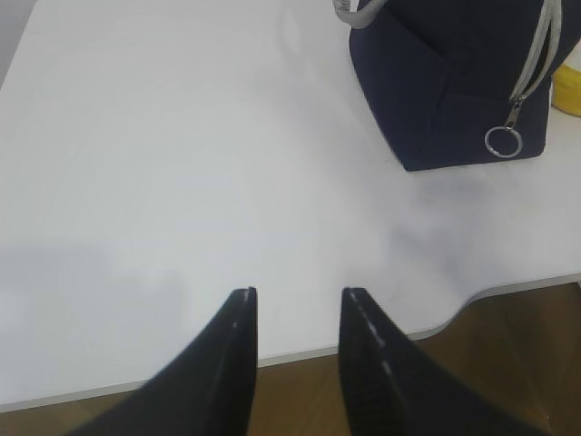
What's the camera depth reading for the spot at x=271, y=258?
1) 38.7 centimeters
2) 14.9 centimeters
3) 9.2 centimeters
4) 24.0 centimeters
Answer: 1) 38.7 centimeters
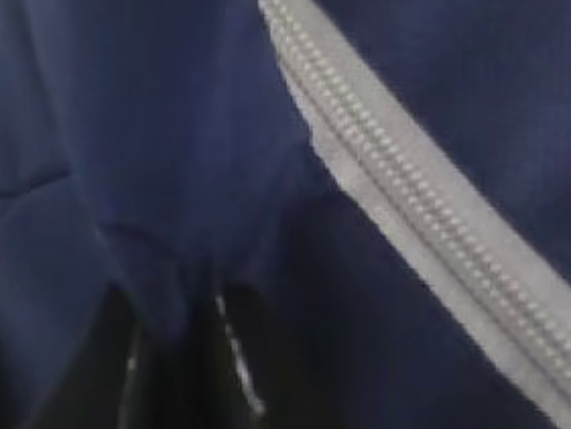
What's the camera depth reading for the spot at x=320, y=425?
1) 12.9 centimeters
2) 8.9 centimeters
Answer: 2) 8.9 centimeters
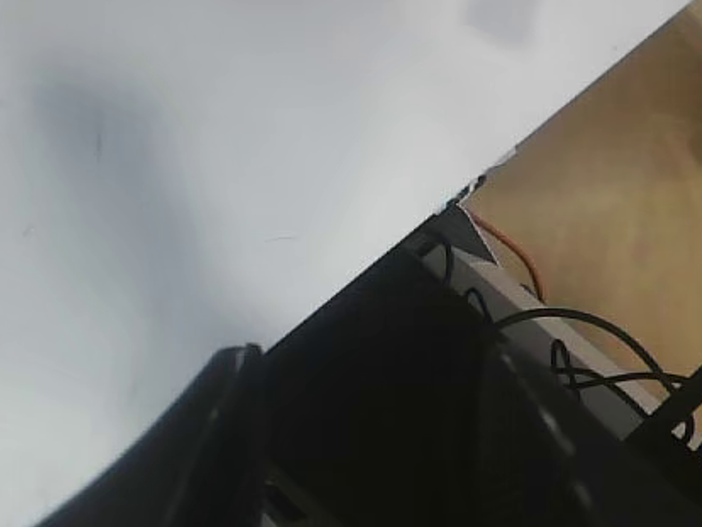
What's the camera depth reading for the spot at x=43, y=190?
1) 91.4 centimeters
2) 16.8 centimeters
3) 29.5 centimeters
4) 52.0 centimeters
Answer: 3) 29.5 centimeters
